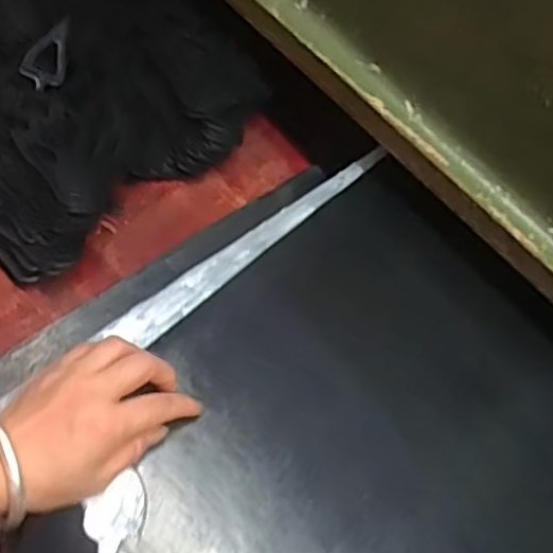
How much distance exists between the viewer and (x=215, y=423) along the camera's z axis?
17.61 inches

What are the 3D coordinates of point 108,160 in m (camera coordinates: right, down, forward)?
(-0.129, -0.087, 0.520)

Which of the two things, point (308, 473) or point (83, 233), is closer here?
point (308, 473)

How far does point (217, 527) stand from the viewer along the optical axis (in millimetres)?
419

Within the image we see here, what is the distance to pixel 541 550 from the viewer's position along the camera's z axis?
1.517 feet

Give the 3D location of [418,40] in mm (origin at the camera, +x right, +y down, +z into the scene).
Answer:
(87, -150, 490)

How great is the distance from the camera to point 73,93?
1.796ft

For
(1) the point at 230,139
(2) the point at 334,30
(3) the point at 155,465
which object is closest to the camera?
(3) the point at 155,465

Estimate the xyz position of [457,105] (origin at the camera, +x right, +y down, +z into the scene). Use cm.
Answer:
(11.4, -11.0, 49.9)

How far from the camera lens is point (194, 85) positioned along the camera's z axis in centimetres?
58.6

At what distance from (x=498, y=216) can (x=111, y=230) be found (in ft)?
0.932

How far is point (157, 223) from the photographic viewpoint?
570 mm

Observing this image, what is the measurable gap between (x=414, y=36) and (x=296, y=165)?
0.165 m

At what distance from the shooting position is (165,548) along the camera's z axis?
0.405 metres

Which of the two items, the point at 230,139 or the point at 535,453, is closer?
the point at 535,453

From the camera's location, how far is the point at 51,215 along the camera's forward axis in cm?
48.7

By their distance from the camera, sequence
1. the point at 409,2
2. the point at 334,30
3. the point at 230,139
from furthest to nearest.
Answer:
1. the point at 230,139
2. the point at 334,30
3. the point at 409,2

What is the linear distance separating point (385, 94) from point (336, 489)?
278mm

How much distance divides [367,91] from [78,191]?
21.9cm

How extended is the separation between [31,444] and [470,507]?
0.286 meters

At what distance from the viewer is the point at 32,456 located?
1.189 feet

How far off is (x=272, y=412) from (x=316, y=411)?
30 millimetres

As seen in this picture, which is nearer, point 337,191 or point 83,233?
point 83,233
